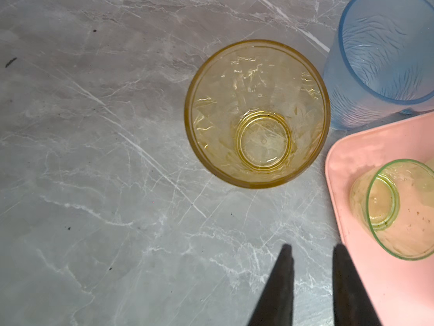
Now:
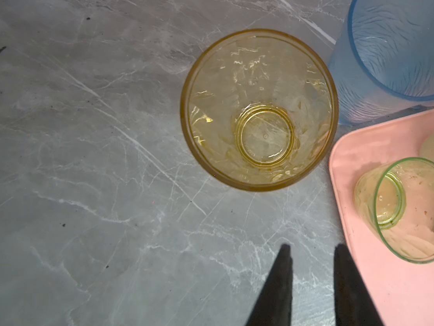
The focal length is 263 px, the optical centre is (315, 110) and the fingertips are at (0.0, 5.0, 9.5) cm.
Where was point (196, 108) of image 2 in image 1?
[200, 114]
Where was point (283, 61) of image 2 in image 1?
[280, 69]
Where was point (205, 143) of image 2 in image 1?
[208, 147]
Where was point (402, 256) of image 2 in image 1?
[396, 254]
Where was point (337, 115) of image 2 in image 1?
[329, 120]
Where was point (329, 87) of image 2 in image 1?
[322, 93]
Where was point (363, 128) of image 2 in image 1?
[357, 132]
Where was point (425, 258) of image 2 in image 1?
[418, 255]
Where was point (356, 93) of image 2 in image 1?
[349, 98]
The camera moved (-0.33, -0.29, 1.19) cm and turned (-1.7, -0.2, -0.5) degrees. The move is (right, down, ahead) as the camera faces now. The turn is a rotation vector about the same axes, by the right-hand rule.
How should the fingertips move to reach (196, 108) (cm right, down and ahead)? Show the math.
Match in image 1: (200, 114)
Lens distortion: small
Without the rotation = (200, 114) rotated by (1.7, 0.2, 0.5) degrees = (201, 105)
Parallax in x = 201 − 196 = 5 px, too small to triangulate
Depth ≈ 14.1 cm
Right of the camera = (x − centre x) × depth / focal length = (196 − 315) × 14.1 / 263 = -6.4 cm
Down from the camera = (y − centre y) × depth / focal length = (108 − 110) × 14.1 / 263 = -0.1 cm
From the fingertips = (right, down, depth) − fingertips = (-6.4, -0.1, 14.1) − (0.0, 5.0, 9.5) = (-6.4, -5.1, 4.6) cm
Between the fingers? no
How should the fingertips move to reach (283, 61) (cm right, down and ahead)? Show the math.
Match in image 1: (280, 69)
Lens distortion: small
Without the rotation = (280, 69) rotated by (1.7, 0.2, 0.5) degrees = (281, 61)
Parallax in x = 281 − 283 = -2 px, too small to triangulate
Depth ≈ 16.8 cm
Right of the camera ≈ -2.1 cm
Down from the camera ≈ -2.9 cm
From the fingertips = (right, down, depth) − fingertips = (-2.1, -2.9, 16.8) − (0.0, 5.0, 9.5) = (-2.1, -7.9, 7.3) cm
Between the fingers? no
